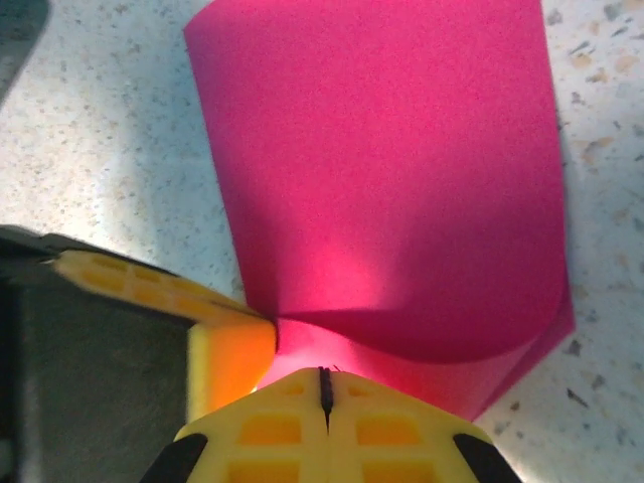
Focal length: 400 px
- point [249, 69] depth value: 11.7 centimeters
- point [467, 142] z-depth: 8.2 centimeters
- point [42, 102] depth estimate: 21.8 centimeters
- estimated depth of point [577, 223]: 7.2 centimeters
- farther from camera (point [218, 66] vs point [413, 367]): point [218, 66]
